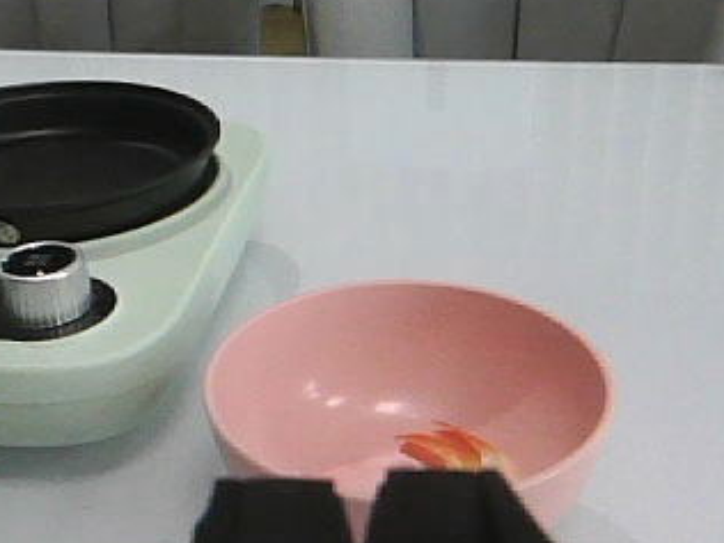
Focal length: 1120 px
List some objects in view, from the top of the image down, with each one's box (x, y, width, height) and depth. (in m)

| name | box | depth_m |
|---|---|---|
| pink bowl | [206, 282, 406, 259] | 0.417 |
| orange food piece | [396, 422, 115, 50] | 0.404 |

